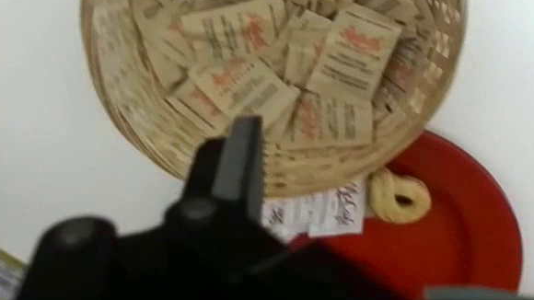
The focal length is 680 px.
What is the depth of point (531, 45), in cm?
46.9
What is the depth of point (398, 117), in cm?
43.4
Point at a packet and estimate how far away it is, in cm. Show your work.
Position in the image: (364, 33)
Endpoints: (336, 98), (373, 12)
Size in pixels = √((373 − 336)² + (98 − 12)²) = 94 px
Physical size ≈ 6.1 cm
Distance from the camera = focal length × physical size / size in pixels = 680 × 6.1 / 94 = 44.1 cm
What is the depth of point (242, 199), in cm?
12.4
